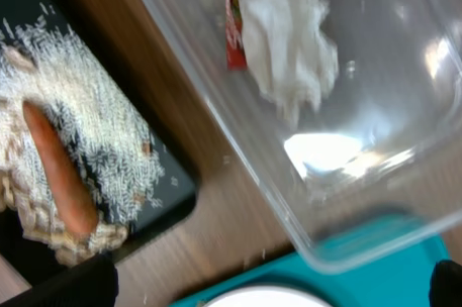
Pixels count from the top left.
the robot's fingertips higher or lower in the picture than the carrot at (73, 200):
lower
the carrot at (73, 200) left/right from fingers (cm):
left 17.7
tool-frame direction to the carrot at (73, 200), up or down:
down
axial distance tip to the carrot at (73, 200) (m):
0.169
